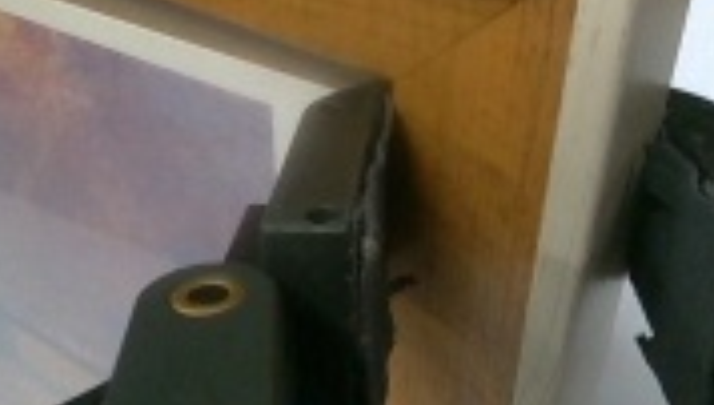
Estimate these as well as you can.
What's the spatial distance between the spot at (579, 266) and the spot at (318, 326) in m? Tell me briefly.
0.028 meters or so.
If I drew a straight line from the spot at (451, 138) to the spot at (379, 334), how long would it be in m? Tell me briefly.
Roughly 0.021 meters in a straight line.
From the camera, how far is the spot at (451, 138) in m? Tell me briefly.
I'd estimate 0.089 meters.
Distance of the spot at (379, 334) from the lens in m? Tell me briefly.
It's about 0.084 meters away.
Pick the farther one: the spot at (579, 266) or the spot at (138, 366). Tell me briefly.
Looks like the spot at (579, 266).
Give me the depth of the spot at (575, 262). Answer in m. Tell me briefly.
The camera is 0.086 meters from the spot at (575, 262).
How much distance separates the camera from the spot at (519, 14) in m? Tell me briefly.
It's 0.078 meters away.
